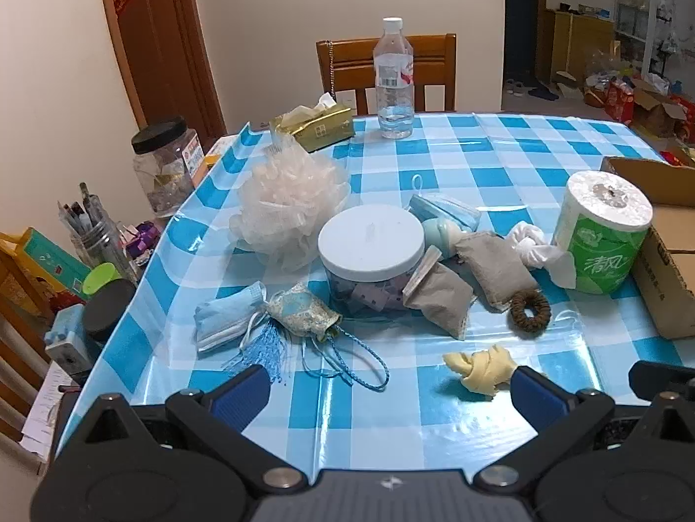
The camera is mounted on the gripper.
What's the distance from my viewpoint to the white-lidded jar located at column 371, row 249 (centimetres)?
32.0 cm
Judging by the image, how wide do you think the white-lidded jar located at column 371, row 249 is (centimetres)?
8.7 cm
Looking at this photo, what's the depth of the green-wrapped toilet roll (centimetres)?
29.4 cm
